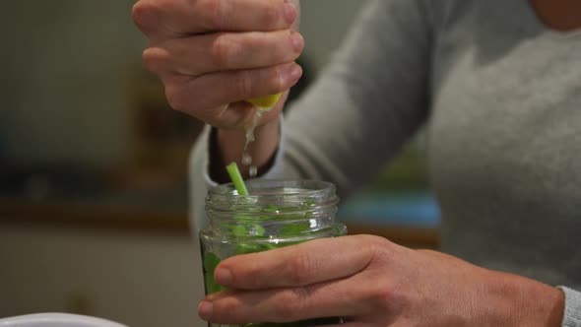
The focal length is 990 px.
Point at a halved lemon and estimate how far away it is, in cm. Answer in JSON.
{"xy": [265, 101], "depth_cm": 55.7}
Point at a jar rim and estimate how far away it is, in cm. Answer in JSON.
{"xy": [273, 193], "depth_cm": 56.1}
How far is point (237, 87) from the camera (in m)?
0.538
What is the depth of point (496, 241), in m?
0.714
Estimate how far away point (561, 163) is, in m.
0.660
